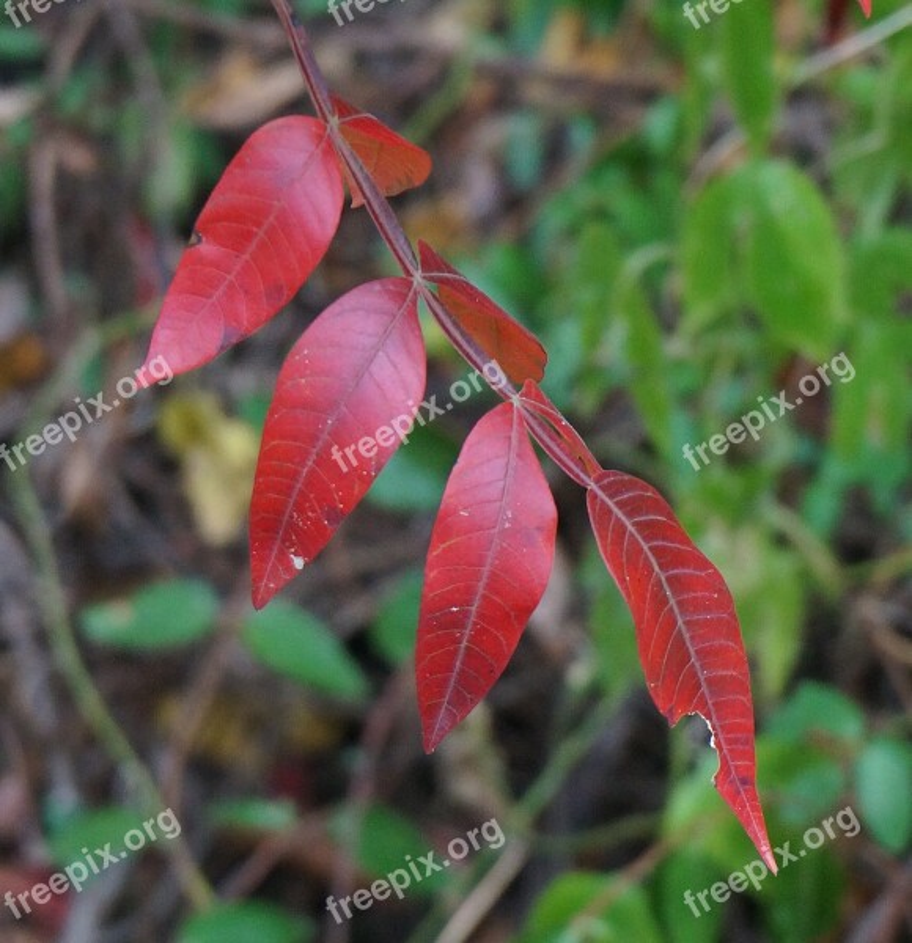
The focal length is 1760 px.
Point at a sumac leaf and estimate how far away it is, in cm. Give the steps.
Location: (683, 632)
Endpoints: (617, 472), (774, 871)
Span in pixels = sqrt((774 - 617)^2 + (871 - 472)^2) = 429 px
True span ≈ 6.7 cm
Distance = focal length * true span / span in pixels = 1760 * 6.7 / 429 = 27.5 cm
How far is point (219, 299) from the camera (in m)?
0.279
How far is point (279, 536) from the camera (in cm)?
27.6
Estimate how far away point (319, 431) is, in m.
0.276
